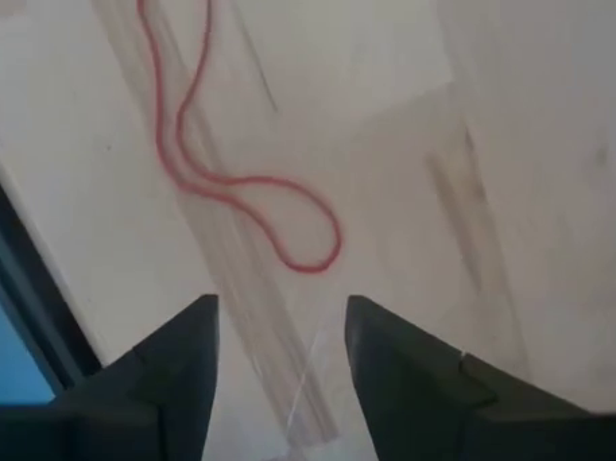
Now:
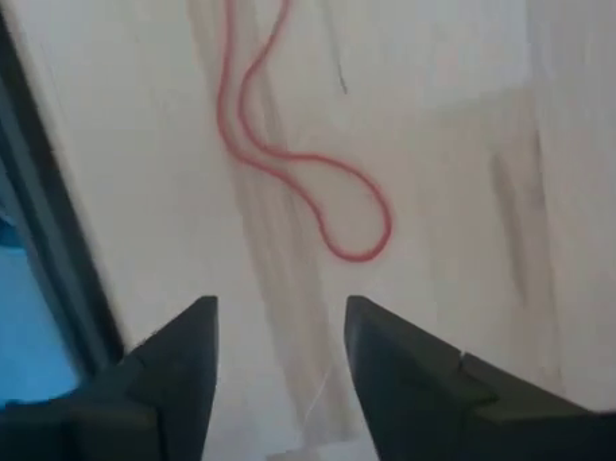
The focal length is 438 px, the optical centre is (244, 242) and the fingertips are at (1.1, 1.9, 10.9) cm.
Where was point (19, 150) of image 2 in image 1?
out of view
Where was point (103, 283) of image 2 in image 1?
[69, 303]
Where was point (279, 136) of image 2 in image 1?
[220, 162]
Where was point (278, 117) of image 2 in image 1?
[216, 145]
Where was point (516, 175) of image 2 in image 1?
[453, 173]
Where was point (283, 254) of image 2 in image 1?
[241, 272]
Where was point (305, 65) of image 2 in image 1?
[235, 93]
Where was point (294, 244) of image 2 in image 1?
[250, 262]
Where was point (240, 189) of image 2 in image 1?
[190, 214]
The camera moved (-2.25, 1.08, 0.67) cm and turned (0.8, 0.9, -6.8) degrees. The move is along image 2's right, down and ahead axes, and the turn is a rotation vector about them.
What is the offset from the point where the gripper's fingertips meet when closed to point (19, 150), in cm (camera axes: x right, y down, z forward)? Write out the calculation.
In image 1: out of view, so can't triangulate
Depth: about 18.0 cm
Right of the camera = (x - centre x) * depth / focal length = (19 - 244) * 18.0 / 438 = -9.2 cm
Down from the camera = (y - centre y) * depth / focal length = (150 - 242) * 18.0 / 438 = -3.8 cm
Offset = (right, down, depth) - fingertips = (-9.2, -3.8, 18.0) - (1.1, 1.9, 10.9) = (-10.3, -5.7, 7.1) cm
Between the fingers? no
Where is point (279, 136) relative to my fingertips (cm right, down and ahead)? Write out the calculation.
In image 1: (220, 162)
Lens distortion: small
With the camera's turn undone = (220, 162) rotated by (-0.8, -0.9, 6.8) degrees = (222, 166)
Shift in x = 222 - 279 = -57 px
Pixels from centre = 222 - 244 = -22 px
Depth = (focal length * move right - pixels from centre * move ahead) / shift = (438 * (-2.25) - (-22) * 0.67) / (-57) = (-985.5 - (-14.74)) / (-57) = -970.76 / (-57) = 17.0 cm
Right of the camera = (x - centre x) * depth / focal length = (279 - 244) * 17.0 / 438 = 1.4 cm
Down from the camera = (y - centre y) * depth / focal length = (136 - 242) * 17.0 / 438 = -4.1 cm
Offset = (right, down, depth) - fingertips = (1.4, -4.1, 17.0) - (1.1, 1.9, 10.9) = (0.3, -6.0, 6.1) cm
Between the fingers? no
